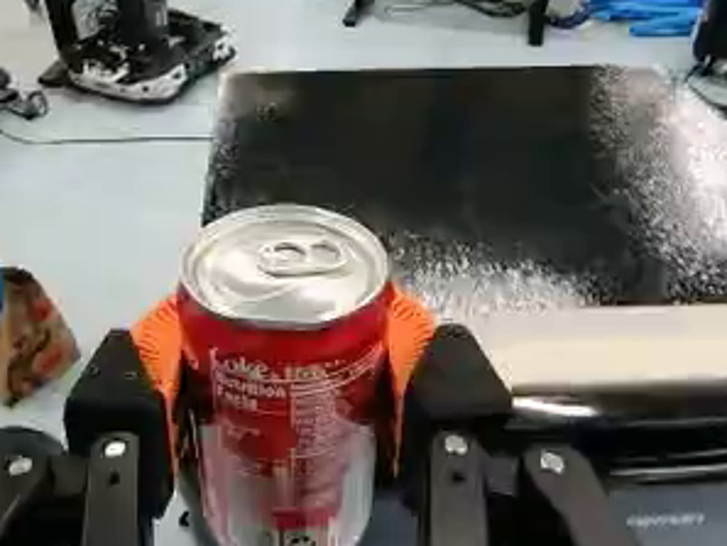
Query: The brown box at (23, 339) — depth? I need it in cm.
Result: Around 107.6 centimeters
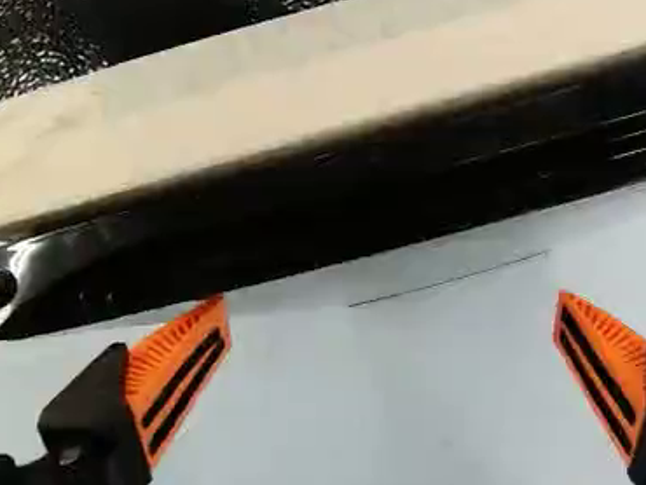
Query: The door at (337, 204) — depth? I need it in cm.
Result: Around 16.2 centimeters
